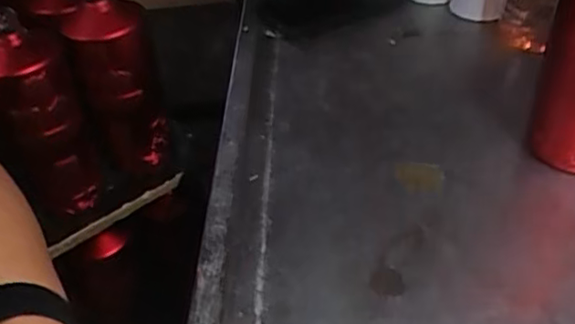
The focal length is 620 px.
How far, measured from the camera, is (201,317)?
1.278 feet

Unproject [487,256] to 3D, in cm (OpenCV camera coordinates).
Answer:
(13.9, 6.5, 43.2)

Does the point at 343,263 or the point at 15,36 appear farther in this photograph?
the point at 15,36

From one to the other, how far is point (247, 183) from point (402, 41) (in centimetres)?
32.2

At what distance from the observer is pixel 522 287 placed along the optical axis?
1.333 ft

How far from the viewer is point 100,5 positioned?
59.9 cm

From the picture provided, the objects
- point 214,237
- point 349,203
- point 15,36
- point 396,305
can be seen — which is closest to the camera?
point 396,305

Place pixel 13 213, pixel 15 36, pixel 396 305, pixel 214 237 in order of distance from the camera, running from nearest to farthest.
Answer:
pixel 13 213 < pixel 396 305 < pixel 214 237 < pixel 15 36

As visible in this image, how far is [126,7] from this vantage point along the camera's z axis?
2.082 feet

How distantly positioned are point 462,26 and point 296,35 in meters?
0.212

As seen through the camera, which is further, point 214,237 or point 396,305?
point 214,237

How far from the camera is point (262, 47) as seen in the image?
718mm

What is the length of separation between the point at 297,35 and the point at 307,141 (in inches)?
9.56

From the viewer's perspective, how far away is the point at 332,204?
1.637 ft

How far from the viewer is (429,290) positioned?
412 millimetres

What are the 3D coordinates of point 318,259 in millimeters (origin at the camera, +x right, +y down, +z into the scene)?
(22, 70, 441)

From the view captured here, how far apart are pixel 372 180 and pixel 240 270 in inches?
5.95

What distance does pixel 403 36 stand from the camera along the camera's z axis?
0.730 metres

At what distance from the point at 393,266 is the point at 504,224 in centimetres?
9.2

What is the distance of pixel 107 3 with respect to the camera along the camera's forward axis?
23.87 inches

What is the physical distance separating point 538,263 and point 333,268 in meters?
0.138

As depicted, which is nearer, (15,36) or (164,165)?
(15,36)

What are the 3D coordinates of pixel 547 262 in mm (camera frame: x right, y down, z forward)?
(175, 68, 419)
